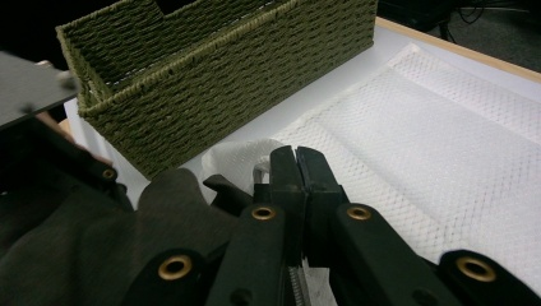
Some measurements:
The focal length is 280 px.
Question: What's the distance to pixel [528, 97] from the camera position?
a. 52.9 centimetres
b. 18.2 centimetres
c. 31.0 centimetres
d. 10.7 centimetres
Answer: c. 31.0 centimetres

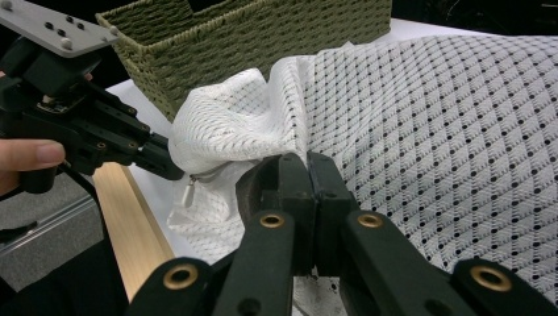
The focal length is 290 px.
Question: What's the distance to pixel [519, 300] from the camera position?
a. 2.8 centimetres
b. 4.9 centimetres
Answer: b. 4.9 centimetres

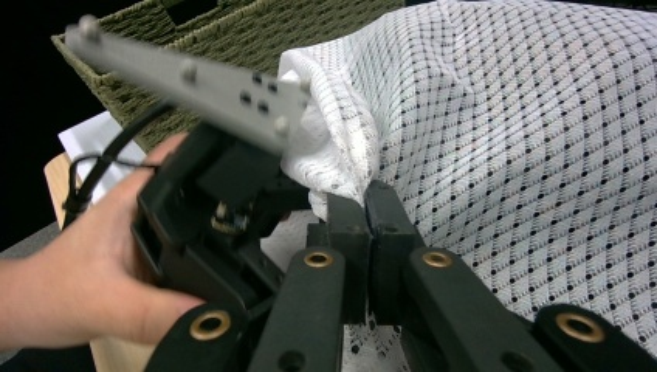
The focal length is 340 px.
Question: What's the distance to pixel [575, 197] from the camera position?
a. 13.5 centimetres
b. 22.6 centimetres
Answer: a. 13.5 centimetres

